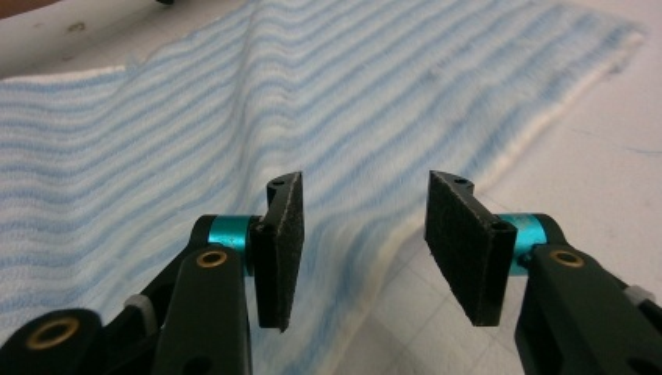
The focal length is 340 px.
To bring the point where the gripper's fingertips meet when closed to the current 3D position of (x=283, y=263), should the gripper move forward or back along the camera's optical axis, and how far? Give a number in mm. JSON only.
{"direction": "back", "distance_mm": 35}

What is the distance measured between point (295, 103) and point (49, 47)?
248mm

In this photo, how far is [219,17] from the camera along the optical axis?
10.85 inches

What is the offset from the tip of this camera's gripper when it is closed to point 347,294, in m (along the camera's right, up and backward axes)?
(-0.002, -0.035, -0.018)

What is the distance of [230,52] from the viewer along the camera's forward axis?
0.243 meters

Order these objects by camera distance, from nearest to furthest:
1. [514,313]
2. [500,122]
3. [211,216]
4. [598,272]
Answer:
[598,272] < [211,216] < [514,313] < [500,122]

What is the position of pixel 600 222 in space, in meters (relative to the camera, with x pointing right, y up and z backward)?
(0.107, -0.014, -0.133)

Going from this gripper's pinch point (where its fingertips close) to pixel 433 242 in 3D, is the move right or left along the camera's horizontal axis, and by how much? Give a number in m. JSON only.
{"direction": "right", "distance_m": 0.021}

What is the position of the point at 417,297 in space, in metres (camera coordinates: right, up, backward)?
(0.033, -0.042, -0.127)

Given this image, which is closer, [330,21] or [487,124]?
[487,124]

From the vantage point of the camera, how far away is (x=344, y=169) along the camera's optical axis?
167 millimetres

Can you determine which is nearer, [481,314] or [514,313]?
[481,314]

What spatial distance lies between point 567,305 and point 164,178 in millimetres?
178

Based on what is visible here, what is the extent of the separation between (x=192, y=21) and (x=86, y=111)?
11.3 cm

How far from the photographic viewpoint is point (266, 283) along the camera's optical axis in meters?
0.075

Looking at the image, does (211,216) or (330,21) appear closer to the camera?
(211,216)

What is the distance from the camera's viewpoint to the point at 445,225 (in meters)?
0.090

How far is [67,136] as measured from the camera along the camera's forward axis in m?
0.212

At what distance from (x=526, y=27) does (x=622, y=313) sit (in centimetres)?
21.3

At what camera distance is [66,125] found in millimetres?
219

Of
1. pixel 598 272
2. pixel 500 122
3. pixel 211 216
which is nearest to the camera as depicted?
pixel 598 272

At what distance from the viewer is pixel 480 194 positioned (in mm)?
148

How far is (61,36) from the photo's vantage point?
0.297 m

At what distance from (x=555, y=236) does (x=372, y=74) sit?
15.5 cm

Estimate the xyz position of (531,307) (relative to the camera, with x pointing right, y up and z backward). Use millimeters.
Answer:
(41, -25, -69)

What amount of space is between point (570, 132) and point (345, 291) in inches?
5.15

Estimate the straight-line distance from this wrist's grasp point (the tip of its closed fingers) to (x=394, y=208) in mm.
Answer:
43
